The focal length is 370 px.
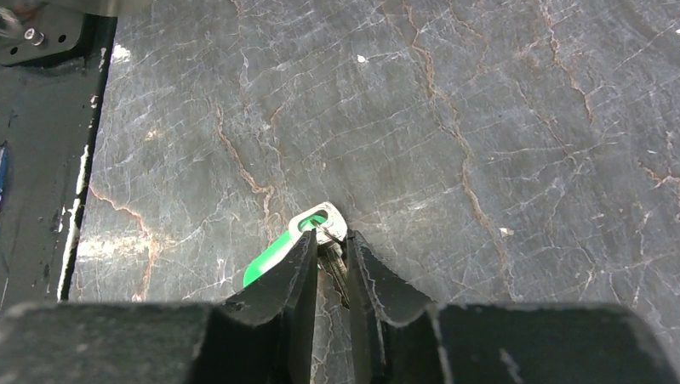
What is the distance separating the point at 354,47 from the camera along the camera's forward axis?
0.187 m

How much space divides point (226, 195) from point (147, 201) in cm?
4.7

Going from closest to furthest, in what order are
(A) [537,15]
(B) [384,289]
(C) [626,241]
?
(B) [384,289]
(C) [626,241]
(A) [537,15]

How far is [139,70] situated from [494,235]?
0.217 meters

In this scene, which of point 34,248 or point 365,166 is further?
point 34,248

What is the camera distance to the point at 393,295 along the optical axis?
8.2 centimetres

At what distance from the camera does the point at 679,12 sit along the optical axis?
153mm

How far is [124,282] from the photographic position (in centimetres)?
17.9

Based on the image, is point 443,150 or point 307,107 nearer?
point 443,150

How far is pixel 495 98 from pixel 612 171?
0.053 meters

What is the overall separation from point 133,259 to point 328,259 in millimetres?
103

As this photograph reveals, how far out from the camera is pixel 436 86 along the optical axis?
0.556ft

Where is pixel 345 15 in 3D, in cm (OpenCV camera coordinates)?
(0.3, -9.3, 19.4)

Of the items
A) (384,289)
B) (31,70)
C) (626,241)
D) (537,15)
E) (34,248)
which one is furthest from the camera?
(31,70)

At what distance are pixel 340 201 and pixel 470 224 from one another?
5.5 cm

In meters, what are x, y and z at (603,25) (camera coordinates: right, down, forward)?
(0.113, -0.071, 0.159)

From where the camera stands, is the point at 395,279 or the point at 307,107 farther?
the point at 307,107

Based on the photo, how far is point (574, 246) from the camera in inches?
5.37

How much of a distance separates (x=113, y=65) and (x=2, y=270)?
13.4 centimetres

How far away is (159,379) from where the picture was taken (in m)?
0.029

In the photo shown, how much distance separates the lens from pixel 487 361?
0.099ft

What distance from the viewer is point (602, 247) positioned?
0.440 ft

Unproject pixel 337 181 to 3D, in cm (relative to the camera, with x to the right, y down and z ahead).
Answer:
(-0.1, -0.5, 16.7)
